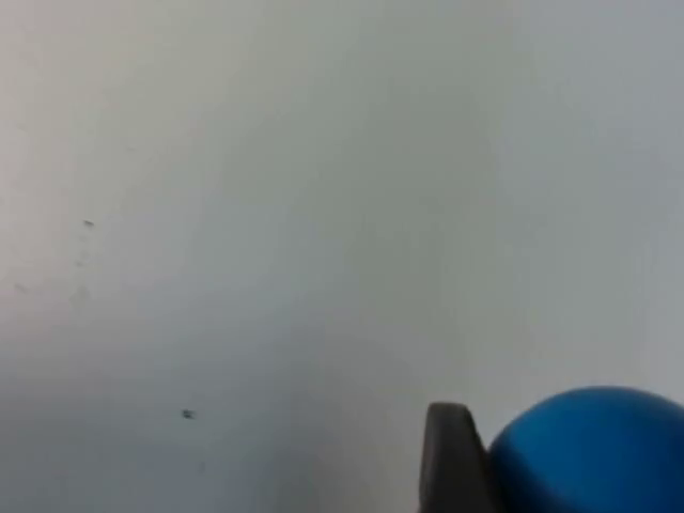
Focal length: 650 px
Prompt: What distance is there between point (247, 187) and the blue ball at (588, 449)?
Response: 19.7 cm

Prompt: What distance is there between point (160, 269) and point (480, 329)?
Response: 13.4 cm

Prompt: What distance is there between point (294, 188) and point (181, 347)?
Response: 8.2 cm

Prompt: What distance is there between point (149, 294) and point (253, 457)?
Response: 8.1 cm

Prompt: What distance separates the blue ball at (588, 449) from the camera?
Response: 9.9 cm

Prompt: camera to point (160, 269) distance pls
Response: 27.4 cm

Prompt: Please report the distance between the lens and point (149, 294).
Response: 27.4 cm

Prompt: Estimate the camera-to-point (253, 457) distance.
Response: 27.1 cm

